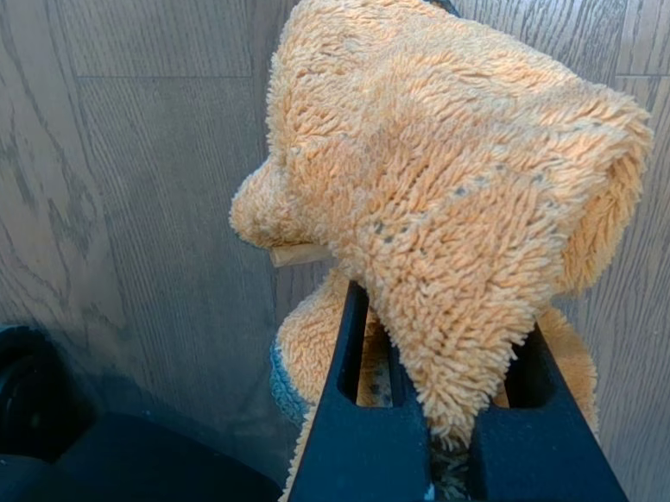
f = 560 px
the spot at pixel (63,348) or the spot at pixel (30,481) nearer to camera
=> The spot at pixel (30,481) is nearer.
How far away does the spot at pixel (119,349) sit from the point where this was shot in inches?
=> Estimated at 19.7 inches.
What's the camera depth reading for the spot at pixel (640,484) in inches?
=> I'd say 19.8 inches.
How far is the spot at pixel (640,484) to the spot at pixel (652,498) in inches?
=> Estimated: 1.0 inches.
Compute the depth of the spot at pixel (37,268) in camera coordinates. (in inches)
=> 18.7 inches, roughly.
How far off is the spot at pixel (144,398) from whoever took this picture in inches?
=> Depth: 20.5 inches.
